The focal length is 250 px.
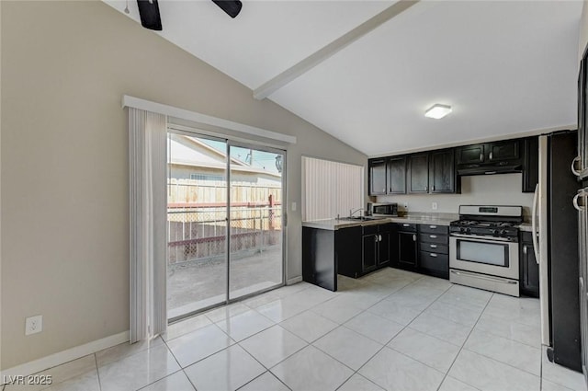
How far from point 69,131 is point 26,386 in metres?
1.90

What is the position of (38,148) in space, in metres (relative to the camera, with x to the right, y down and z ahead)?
(-1.98, -0.36, 1.91)

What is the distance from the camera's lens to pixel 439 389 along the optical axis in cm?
167

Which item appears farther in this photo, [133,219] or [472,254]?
[472,254]

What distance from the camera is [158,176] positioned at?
94.8 inches

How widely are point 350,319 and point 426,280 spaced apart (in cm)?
188

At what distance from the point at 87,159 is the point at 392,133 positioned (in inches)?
156

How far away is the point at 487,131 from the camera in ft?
11.7

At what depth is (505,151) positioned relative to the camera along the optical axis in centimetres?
357

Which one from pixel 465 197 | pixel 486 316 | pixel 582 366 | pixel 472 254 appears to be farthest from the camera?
pixel 465 197

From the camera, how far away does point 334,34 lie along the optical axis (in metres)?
2.21

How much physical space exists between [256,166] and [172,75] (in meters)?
1.40

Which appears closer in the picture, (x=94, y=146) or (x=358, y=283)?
(x=94, y=146)

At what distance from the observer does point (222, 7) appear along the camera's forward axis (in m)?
1.85

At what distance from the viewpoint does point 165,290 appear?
2.45 metres

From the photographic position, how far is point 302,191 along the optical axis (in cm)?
384

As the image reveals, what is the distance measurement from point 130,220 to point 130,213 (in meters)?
0.06

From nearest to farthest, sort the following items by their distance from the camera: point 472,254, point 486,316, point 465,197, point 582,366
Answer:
1. point 582,366
2. point 486,316
3. point 472,254
4. point 465,197

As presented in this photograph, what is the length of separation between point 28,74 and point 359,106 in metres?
3.26

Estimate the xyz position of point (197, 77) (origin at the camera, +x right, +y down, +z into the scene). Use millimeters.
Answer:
(-1084, -1315, 2770)

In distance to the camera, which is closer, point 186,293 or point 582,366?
point 582,366

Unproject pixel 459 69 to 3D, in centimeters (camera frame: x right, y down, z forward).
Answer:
(161, -123, 241)

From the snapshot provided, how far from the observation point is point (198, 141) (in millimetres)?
2898
